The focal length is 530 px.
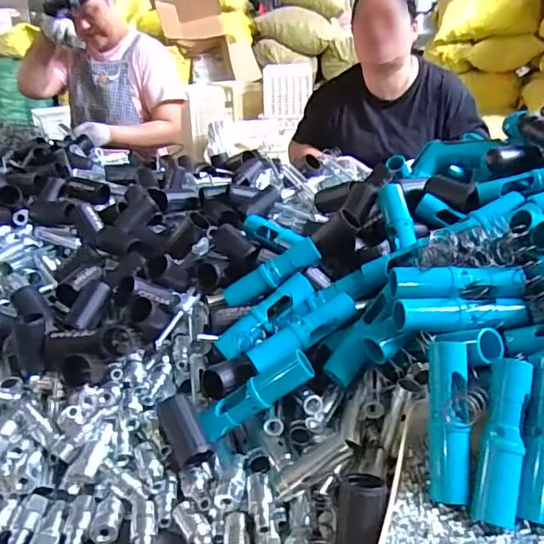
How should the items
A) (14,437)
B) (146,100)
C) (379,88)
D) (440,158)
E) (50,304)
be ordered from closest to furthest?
(14,437)
(50,304)
(440,158)
(379,88)
(146,100)

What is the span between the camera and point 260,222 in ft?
2.27

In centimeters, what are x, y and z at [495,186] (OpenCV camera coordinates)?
(26.5, -10.2, 62.4)

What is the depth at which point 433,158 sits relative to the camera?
0.76 metres

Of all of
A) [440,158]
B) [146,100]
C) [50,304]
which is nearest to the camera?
[50,304]

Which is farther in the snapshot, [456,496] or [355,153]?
[355,153]

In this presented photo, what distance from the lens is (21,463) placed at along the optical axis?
467 mm

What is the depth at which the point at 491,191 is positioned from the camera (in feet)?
2.05

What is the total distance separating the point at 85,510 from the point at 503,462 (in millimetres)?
339

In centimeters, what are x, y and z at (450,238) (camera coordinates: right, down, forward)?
(17.4, -3.3, 51.5)

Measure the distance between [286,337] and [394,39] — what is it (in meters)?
1.19

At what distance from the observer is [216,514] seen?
0.44 m

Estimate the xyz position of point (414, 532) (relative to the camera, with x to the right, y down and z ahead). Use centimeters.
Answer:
(10.1, 18.5, 37.5)

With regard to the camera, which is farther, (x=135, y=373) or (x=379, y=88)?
(x=379, y=88)

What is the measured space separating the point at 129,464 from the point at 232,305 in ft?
0.67

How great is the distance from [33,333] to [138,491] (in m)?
0.21

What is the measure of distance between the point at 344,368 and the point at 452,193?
0.914 ft

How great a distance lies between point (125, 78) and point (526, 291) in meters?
1.53

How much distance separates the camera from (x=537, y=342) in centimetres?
44.6

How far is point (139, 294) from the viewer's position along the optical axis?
1.960 ft

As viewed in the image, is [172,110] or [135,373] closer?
[135,373]

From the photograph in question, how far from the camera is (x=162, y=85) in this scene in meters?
1.69

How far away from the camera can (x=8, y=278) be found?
0.68 metres
